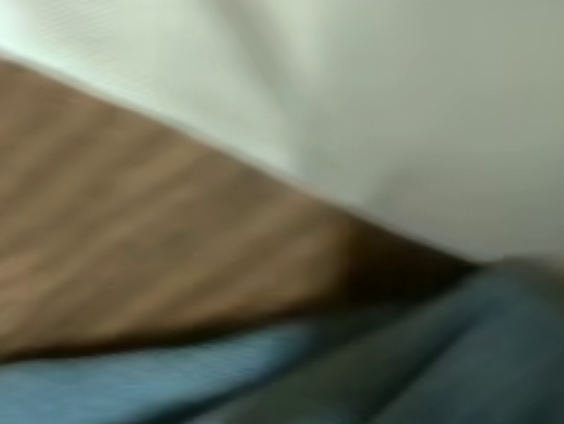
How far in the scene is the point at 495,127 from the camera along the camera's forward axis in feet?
0.259

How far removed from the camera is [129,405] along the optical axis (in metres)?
0.136

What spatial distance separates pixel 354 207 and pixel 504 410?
3.2 centimetres

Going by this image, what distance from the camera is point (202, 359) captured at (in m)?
0.124

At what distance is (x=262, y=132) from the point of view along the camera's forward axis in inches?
3.42

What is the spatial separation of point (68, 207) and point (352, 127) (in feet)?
0.173

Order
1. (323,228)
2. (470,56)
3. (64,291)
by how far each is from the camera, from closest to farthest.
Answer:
(470,56), (323,228), (64,291)

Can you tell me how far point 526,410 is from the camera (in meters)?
0.095

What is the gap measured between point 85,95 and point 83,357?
5.4 cm

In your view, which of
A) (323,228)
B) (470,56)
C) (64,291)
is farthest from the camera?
(64,291)

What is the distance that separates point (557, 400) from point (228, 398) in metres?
0.052

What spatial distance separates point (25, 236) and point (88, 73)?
1.88 inches

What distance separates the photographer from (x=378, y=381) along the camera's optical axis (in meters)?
0.106

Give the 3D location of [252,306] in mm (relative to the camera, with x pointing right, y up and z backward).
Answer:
(-4, -14, -115)

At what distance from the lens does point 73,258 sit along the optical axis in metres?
0.125

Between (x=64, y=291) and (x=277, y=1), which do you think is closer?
(x=277, y=1)

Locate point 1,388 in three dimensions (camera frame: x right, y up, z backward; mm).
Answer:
(-53, -33, -151)

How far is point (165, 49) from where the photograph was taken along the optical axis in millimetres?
85

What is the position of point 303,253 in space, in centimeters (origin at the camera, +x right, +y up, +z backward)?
(0.3, -0.6, -10.5)

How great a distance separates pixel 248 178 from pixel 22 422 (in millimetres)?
80

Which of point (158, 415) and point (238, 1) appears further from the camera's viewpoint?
point (158, 415)

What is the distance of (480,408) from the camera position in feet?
0.317
